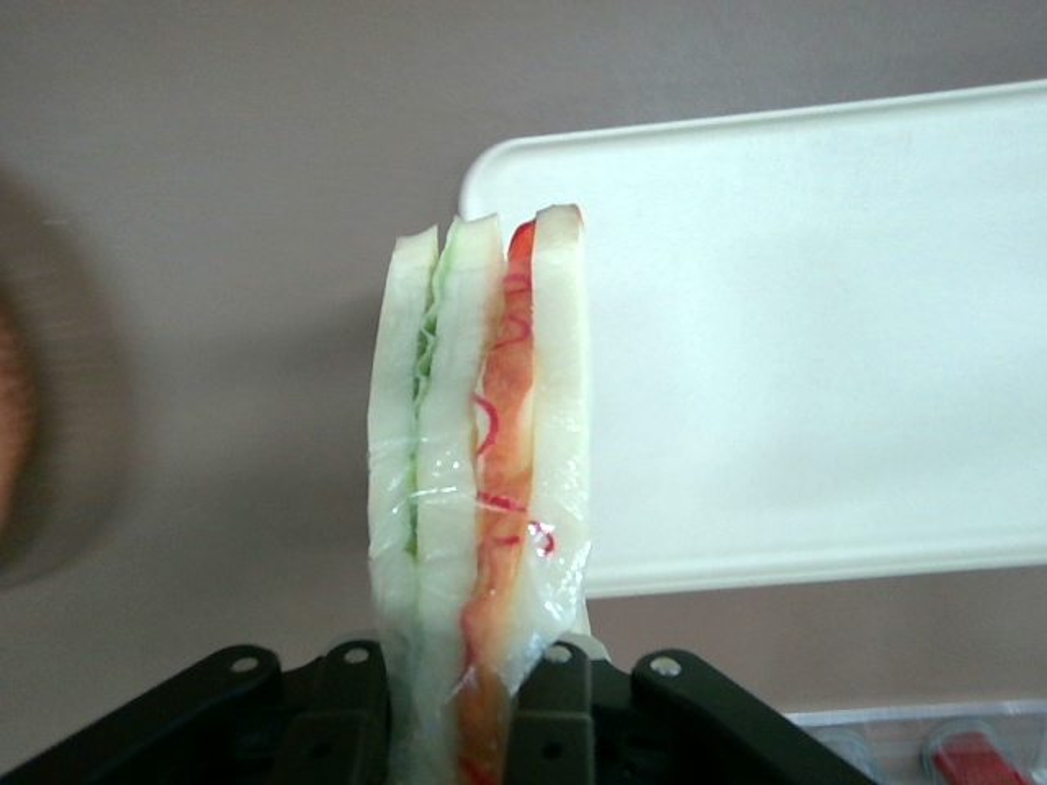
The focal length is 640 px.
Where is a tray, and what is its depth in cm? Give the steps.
Location: (818, 327)
Edge pixels: (751, 115), (786, 583)
Size in pixels = √((786 - 751)² + (583 - 115)²) = 469 px
Real size ≈ 27.1 cm
Depth = focal length · real size / size in pixels = 640 · 27.1 / 469 = 37.0 cm
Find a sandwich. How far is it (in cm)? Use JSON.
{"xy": [475, 473], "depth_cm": 13.1}
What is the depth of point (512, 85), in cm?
32.1
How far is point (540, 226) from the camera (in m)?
0.163
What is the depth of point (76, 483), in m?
0.390
